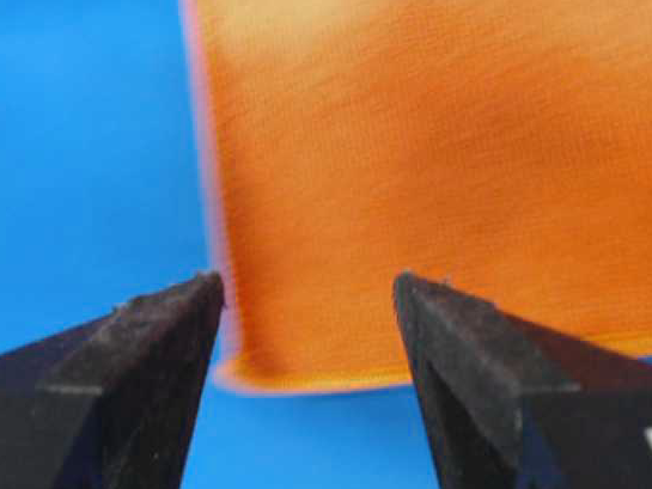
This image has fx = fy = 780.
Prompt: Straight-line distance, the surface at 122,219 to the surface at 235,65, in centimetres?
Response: 6.2 cm

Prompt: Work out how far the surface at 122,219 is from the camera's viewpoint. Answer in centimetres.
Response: 25.1 cm

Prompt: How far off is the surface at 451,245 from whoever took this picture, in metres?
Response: 0.220 m

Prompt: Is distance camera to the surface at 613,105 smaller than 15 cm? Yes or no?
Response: no

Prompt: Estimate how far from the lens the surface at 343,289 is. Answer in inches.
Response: 8.9 in

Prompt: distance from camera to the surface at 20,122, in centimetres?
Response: 26.2 cm

